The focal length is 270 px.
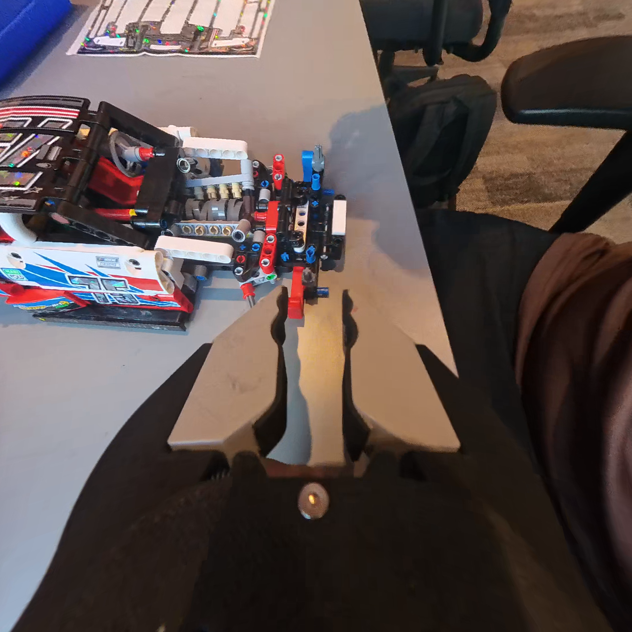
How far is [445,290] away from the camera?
0.867ft

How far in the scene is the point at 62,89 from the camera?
25.5cm

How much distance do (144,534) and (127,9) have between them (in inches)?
19.02

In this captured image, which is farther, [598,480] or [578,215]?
[578,215]

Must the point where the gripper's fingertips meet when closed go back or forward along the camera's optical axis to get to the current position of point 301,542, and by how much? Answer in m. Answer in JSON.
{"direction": "back", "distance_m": 0.108}

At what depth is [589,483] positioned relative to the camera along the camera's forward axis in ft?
0.581

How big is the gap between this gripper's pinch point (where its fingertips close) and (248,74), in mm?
246

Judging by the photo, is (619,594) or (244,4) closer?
(619,594)

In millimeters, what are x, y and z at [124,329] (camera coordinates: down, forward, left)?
(9, 173, 125)

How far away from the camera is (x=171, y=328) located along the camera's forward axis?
0.166 meters

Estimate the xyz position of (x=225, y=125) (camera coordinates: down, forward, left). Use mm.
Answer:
(-167, 232, 79)

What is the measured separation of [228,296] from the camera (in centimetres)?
17.8

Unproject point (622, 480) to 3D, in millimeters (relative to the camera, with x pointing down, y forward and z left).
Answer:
(99, 160, -185)

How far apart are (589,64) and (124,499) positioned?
0.410 m

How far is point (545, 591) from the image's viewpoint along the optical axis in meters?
0.041

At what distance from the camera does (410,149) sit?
64.0cm

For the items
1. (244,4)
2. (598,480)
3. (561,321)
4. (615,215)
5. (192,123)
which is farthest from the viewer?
(615,215)

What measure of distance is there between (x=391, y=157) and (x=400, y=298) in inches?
4.83

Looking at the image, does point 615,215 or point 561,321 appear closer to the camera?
point 561,321

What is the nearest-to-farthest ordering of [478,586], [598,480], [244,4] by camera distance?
[478,586] → [598,480] → [244,4]

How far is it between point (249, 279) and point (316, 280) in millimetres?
42

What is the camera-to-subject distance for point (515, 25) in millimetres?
1330

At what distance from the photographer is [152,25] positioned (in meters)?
0.281

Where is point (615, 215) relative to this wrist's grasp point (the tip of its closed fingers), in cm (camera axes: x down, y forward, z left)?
(-35.4, 81.8, -109.5)

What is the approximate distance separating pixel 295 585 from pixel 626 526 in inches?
9.29

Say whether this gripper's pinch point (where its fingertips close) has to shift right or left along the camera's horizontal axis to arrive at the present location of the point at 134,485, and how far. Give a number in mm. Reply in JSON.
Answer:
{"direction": "left", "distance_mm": 38}
